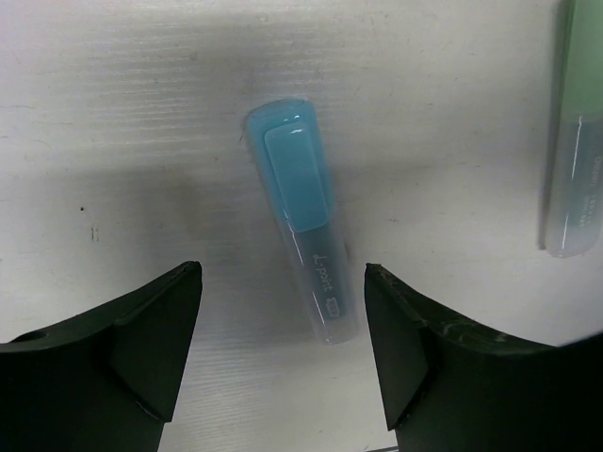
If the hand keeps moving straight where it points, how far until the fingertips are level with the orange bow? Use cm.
not in this picture
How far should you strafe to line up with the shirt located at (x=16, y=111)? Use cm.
shirt not found
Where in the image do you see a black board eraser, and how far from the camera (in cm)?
no black board eraser in view
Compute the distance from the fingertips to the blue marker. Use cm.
1.1 cm
